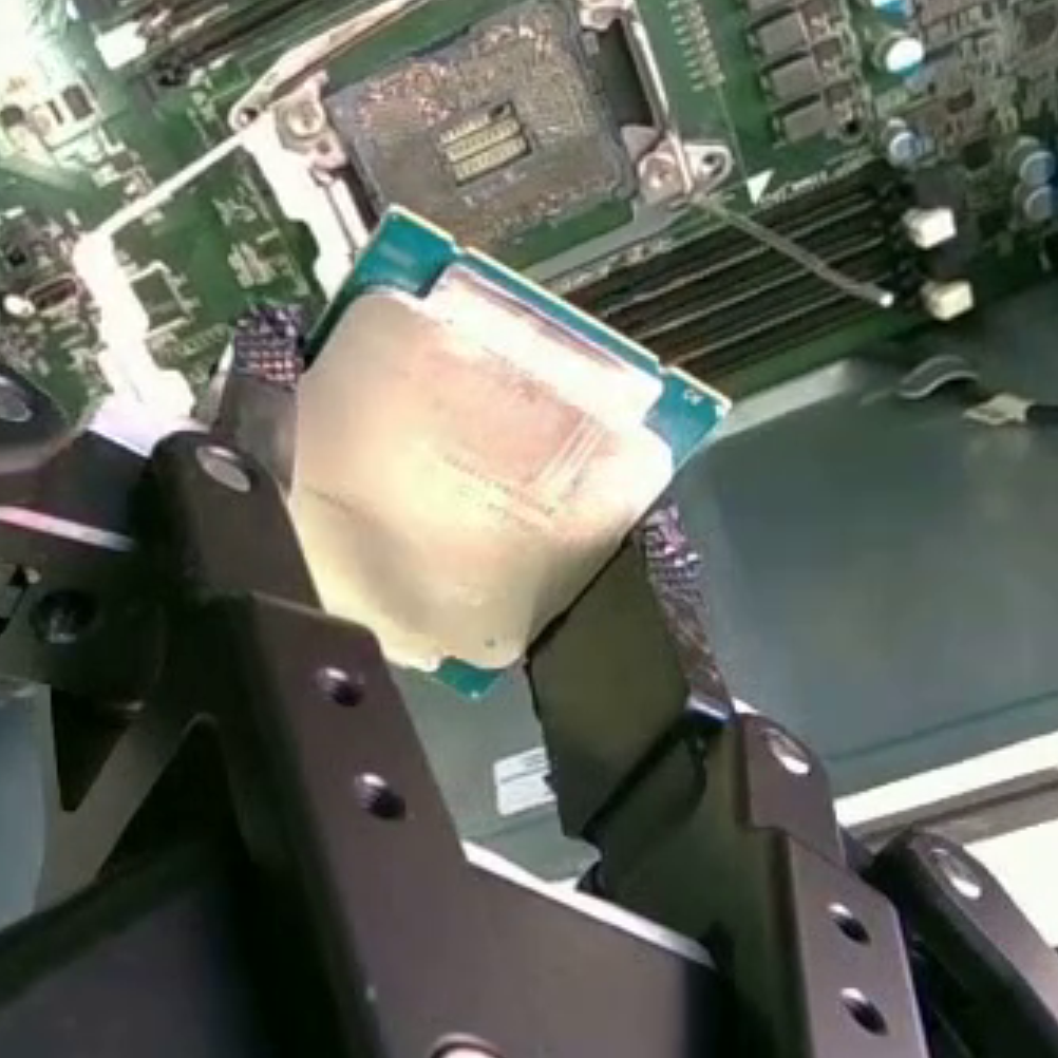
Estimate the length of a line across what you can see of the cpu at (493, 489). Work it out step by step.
Real size ≈ 4.2 cm
Edge pixels: (301, 375), (606, 556)
Apparent size = √((606 − 301)² + (556 − 375)²) = 355 px
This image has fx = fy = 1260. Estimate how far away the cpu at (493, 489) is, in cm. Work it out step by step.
Distance = focal length × real size / apparent size = 1260 × 4.2 / 355 = 14.9 cm
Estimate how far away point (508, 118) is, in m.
0.29
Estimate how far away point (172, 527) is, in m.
0.10
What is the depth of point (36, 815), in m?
0.34
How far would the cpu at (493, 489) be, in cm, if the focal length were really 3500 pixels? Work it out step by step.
Distance = focal length × real size / apparent size = 3500 × 4.2 / 355 = 41.4 cm
